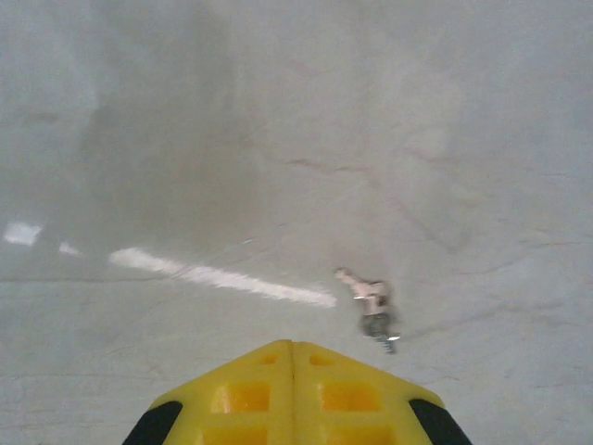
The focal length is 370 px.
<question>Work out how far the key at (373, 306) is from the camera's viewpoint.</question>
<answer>15.2 cm</answer>
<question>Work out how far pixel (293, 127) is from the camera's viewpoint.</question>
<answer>11.1 cm</answer>
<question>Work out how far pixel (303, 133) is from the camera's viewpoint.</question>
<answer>11.3 cm</answer>
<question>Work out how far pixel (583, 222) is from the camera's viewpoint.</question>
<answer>16.9 cm</answer>
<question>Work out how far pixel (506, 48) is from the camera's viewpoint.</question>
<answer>12.1 cm</answer>
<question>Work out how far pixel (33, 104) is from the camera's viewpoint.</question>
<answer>9.0 cm</answer>
